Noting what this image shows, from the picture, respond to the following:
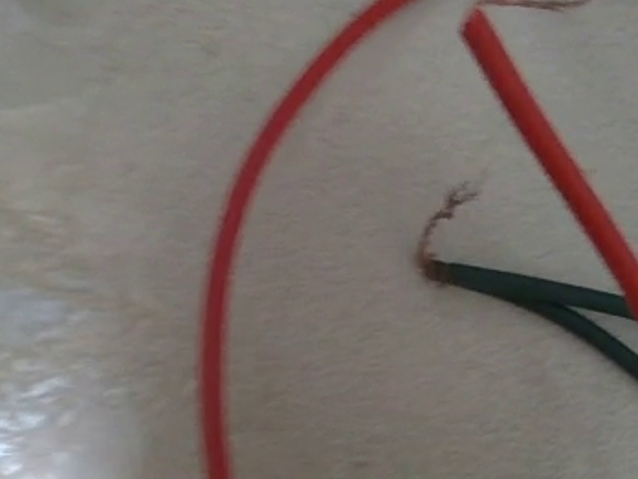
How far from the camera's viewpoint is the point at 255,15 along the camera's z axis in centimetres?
11.6

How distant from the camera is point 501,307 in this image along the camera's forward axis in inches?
4.61

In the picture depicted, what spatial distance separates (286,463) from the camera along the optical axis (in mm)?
117

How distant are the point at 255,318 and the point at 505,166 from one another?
0.046 metres

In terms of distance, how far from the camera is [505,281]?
115 millimetres

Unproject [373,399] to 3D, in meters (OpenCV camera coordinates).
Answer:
(0.009, 0.026, 0.117)

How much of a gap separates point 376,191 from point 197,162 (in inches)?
1.14

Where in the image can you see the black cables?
[587,300]

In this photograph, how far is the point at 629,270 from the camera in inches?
4.62

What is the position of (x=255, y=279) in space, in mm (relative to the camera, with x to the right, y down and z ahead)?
(-10, 7, 116)

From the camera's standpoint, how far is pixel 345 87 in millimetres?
116

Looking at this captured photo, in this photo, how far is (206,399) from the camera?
0.116 metres

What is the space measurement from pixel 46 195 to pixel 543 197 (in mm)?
80

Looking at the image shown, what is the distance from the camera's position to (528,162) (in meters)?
0.117
